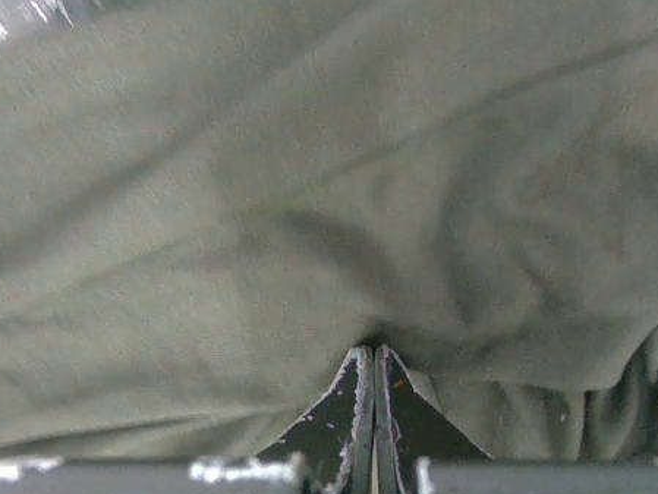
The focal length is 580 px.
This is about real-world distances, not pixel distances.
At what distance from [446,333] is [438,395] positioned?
19 mm

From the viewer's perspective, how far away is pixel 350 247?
144mm

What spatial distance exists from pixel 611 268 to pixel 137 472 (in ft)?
0.414

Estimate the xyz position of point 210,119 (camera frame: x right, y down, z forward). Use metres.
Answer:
(-0.028, -0.030, 0.142)

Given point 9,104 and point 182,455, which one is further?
point 182,455

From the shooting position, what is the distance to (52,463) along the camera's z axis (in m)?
0.035

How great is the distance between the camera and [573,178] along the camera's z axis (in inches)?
5.09

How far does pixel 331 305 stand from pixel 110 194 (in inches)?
2.50

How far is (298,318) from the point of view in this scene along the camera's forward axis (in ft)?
0.491

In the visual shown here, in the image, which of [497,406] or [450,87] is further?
[497,406]

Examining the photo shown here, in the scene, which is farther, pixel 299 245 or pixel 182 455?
pixel 182 455

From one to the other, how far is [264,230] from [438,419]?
7.3cm

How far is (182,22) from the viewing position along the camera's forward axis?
0.447ft

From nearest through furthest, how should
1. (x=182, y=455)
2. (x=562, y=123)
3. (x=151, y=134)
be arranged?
1. (x=562, y=123)
2. (x=151, y=134)
3. (x=182, y=455)

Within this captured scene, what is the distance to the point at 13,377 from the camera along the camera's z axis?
6.83 inches

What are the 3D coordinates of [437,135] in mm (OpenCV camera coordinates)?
(25, -25, 132)

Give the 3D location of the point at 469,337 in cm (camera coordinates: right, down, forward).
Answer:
(3.6, 2.3, 14.3)

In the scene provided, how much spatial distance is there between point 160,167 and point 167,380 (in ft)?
0.193

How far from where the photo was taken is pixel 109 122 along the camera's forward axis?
0.482 ft

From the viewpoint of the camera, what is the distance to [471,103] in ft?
0.421

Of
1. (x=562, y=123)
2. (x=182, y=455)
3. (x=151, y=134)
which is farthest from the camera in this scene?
(x=182, y=455)

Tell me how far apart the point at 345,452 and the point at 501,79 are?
8.6 cm

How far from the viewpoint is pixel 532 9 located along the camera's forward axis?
0.121 metres
